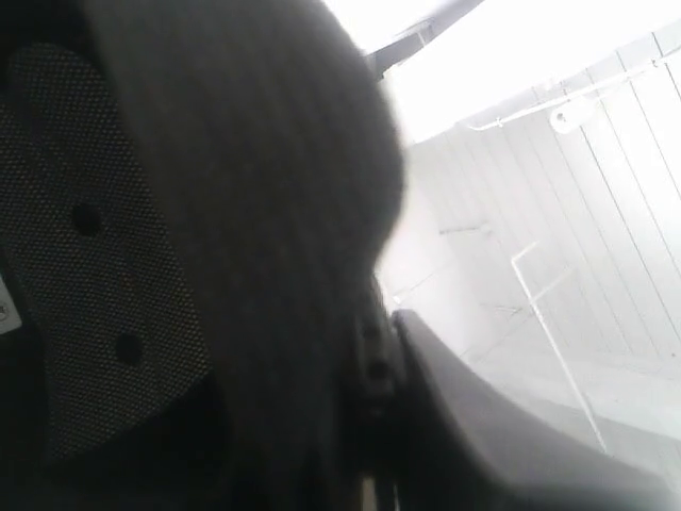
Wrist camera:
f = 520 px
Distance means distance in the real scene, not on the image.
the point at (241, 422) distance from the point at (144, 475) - 18 millimetres
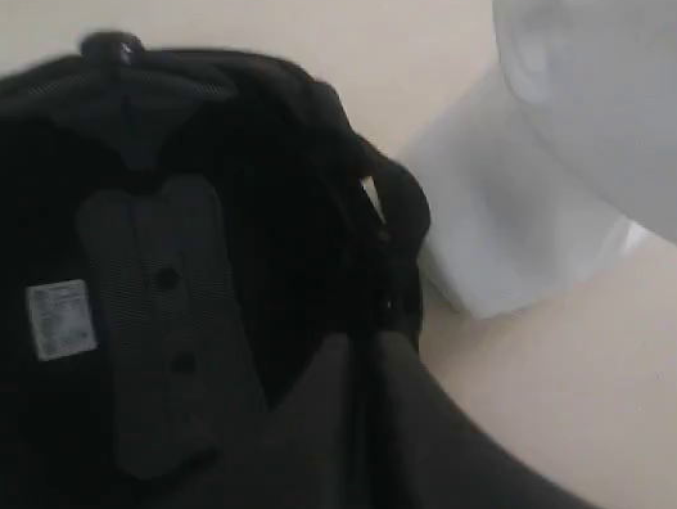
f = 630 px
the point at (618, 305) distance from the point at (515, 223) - 127 millimetres
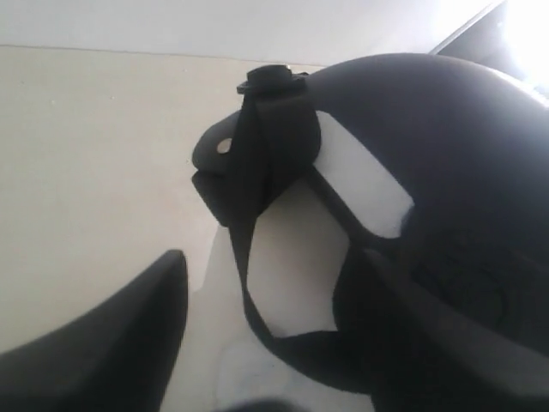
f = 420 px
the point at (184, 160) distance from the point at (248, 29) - 342 millimetres
